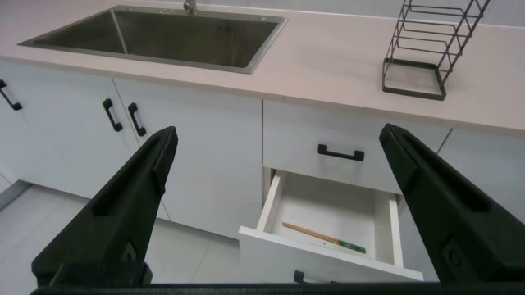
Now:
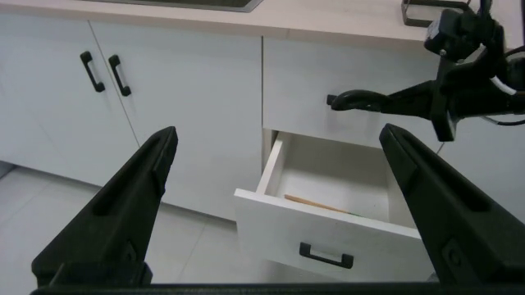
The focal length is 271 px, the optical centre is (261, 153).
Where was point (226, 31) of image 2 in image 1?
[232, 94]
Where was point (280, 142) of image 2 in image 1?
[278, 178]
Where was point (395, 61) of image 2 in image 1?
[375, 122]
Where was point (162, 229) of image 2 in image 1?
[170, 246]
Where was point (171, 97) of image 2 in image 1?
[182, 138]
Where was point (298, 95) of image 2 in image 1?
[293, 143]
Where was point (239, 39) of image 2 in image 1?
[243, 99]
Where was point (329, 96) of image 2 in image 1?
[320, 145]
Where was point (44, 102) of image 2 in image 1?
[66, 136]
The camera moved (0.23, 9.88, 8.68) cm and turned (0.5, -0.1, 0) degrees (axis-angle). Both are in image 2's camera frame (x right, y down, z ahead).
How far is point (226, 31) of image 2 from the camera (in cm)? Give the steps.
In image 1: (232, 94)
Lens distortion: small
Corrected for the turn = (232, 94) rotated by (-0.5, 0.1, 0) degrees = (233, 96)
Parallax in y = 96 - 31 = 65 px
Pixels from centre = 96 - 153 = -57 px
Depth = (focal length * move down - pixels from centre * move ahead) / parallax = (271 * 9.88 - (-57) * 8.68) / 65 = (2677.48 - (-494.76)) / 65 = 3172.24 / 65 = 48.8 cm
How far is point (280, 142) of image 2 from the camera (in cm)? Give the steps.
In image 1: (278, 178)
Lens distortion: small
Corrected for the turn = (278, 178) rotated by (-0.5, 0.1, 0) degrees = (278, 180)
Parallax in y = 180 - 142 = 38 px
Pixels from centre = 180 - 153 = 27 px
Depth = (focal length * move down - pixels from centre * move ahead) / parallax = (271 * 9.88 - 27 * 8.68) / 38 = (2677.48 - 234.36) / 38 = 2443.12 / 38 = 64.3 cm
